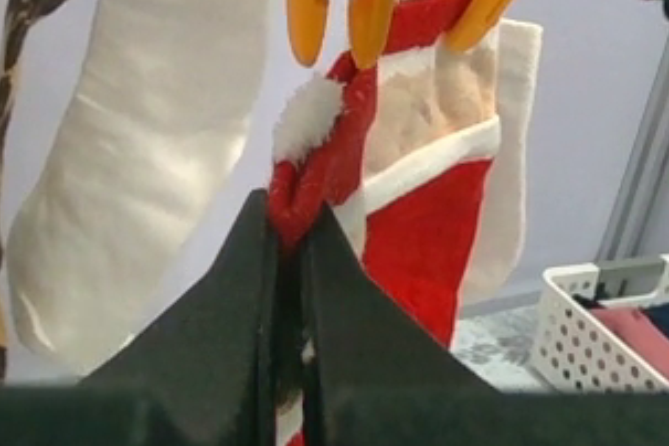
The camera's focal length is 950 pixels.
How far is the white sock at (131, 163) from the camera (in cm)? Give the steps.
Actual size ≈ 8.5 cm
Opposite edges: (55, 135), (214, 194)
Apparent size = √((214 - 55)² + (194 - 135)²) = 170 px
Distance from the camera = focal length × actual size / apparent size = 950 × 8.5 / 170 = 47.5 cm
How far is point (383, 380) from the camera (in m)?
0.081
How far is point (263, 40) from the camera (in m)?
0.434
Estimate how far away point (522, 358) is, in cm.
80.2
